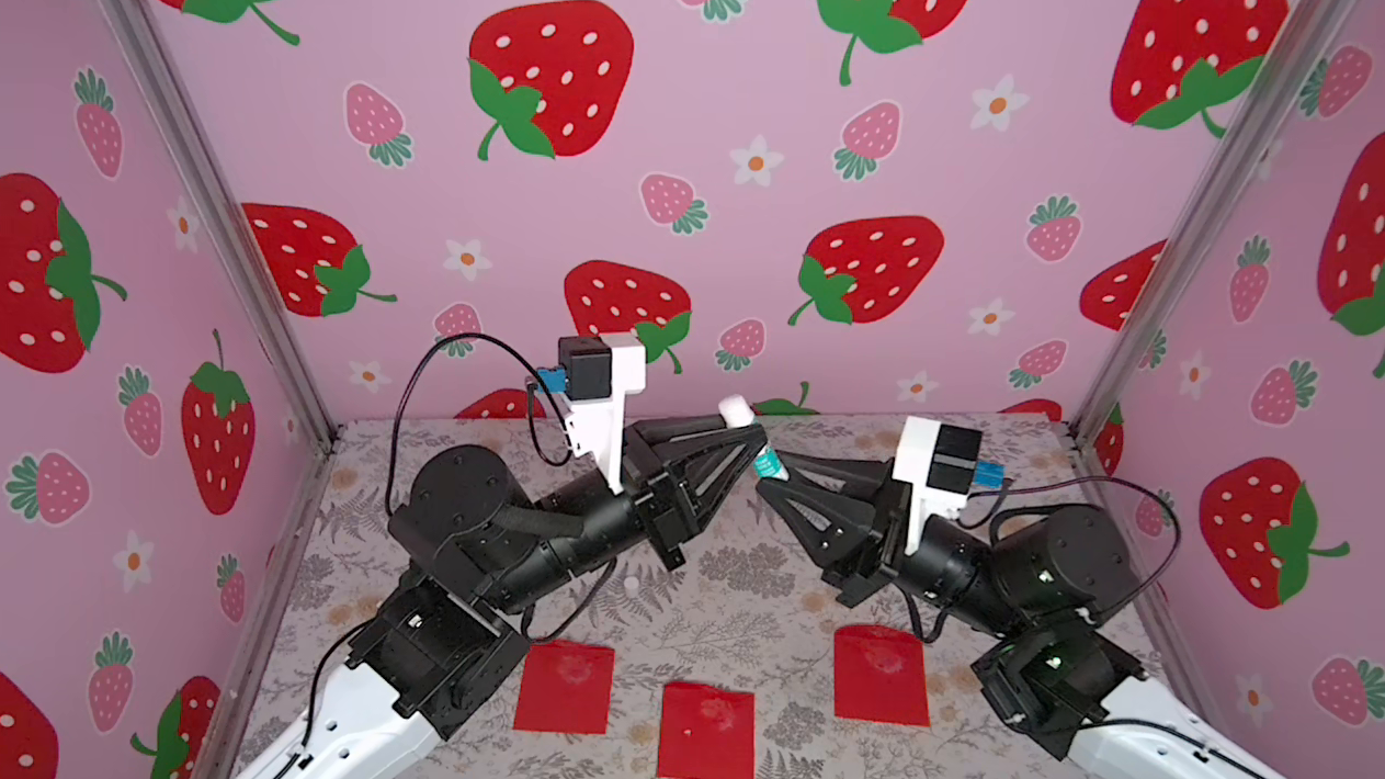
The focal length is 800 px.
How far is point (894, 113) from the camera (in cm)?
91.7
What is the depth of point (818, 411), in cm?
126.2
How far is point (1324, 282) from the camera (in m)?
0.825
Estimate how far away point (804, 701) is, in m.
0.952
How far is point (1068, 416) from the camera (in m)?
1.271
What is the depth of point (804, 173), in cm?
97.4
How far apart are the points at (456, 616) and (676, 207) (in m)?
0.691
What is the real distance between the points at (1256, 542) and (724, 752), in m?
0.652
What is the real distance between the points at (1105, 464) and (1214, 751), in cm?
86.3
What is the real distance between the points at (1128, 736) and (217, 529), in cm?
98.9
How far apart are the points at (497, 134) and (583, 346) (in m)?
0.601
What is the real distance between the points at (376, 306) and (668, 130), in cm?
46.7
